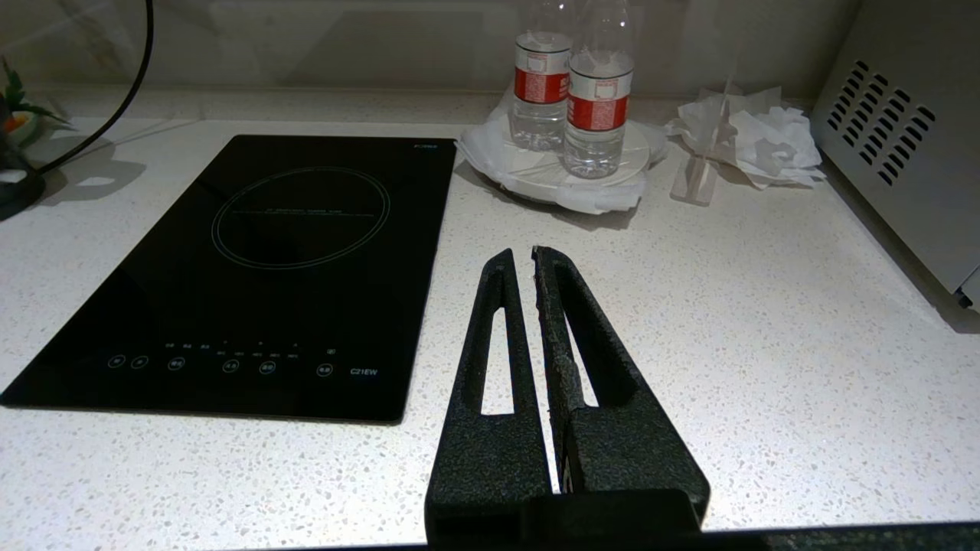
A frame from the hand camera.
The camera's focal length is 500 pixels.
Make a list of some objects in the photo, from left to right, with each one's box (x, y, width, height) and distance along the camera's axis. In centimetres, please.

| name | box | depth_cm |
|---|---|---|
| black induction cooktop | [0, 135, 455, 287] | 47.0 |
| crumpled white tissue | [456, 92, 211, 122] | 57.8 |
| white plate | [499, 117, 151, 87] | 55.4 |
| clear plastic water bottle | [509, 0, 66, 151] | 56.7 |
| clear plastic water bottle | [563, 0, 71, 179] | 47.2 |
| crumpled white tissue | [667, 87, 159, 101] | 58.5 |
| silver microwave oven | [812, 0, 168, 306] | 50.2 |

